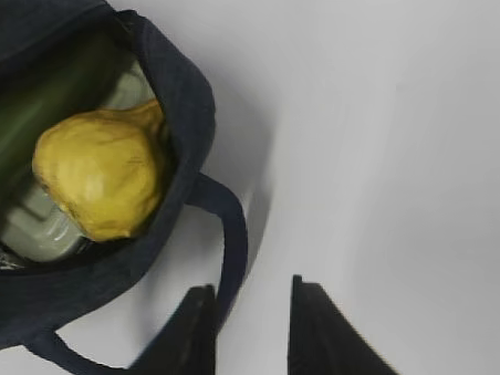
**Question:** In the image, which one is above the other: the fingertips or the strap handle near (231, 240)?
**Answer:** The strap handle near (231, 240) appears above the fingertips in the image.

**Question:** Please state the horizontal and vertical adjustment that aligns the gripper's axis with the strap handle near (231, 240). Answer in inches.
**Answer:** Shift 0.4 in left and 3.3 in down.

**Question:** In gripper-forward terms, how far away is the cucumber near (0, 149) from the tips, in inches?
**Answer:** Approx. 7.4 in.

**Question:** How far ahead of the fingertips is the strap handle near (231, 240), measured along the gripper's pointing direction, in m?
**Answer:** I'd say 0.196 m.

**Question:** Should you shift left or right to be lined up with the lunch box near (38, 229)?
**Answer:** Left, I think.

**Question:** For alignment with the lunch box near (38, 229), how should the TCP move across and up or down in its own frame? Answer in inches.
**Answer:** The gripper should go 4.8 in left and 2.7 in down.

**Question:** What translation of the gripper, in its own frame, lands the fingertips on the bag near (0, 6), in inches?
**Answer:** The TCP reaches the bag near (0, 6) after a tool-frame translation of 4.9 in left, 2.0 in up and 7.9 in forward.

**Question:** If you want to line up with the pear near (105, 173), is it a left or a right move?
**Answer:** Left, no doubt.

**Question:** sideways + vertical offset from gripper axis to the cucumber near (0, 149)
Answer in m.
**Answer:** The in-plane displacement from the gripper axis to the cucumber near (0, 149) amounts to 0.133 m left and 0.021 m down.

